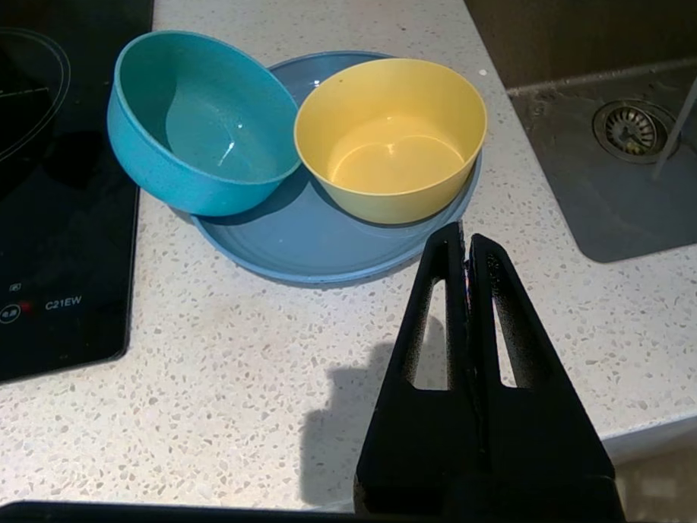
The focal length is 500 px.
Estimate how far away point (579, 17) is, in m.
0.589
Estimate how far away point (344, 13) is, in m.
0.443
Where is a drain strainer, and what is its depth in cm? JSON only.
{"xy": [633, 122], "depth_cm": 61.3}
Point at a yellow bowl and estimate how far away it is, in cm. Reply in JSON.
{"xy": [390, 126], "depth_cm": 35.1}
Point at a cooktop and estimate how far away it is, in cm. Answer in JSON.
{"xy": [32, 194], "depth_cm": 34.7}
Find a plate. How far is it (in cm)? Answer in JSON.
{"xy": [295, 240], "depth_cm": 31.6}
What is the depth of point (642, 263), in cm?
31.8
